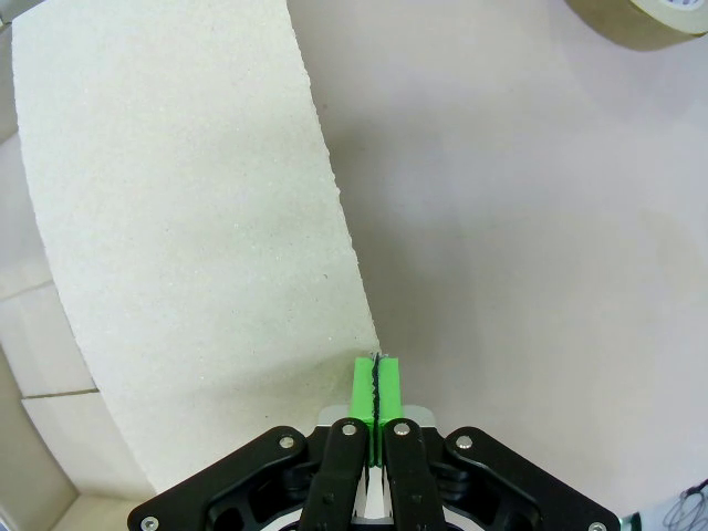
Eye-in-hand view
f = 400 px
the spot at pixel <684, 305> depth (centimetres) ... 22
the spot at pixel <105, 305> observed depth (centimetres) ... 13
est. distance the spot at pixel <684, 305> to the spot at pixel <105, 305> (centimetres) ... 34
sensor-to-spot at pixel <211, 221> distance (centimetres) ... 12
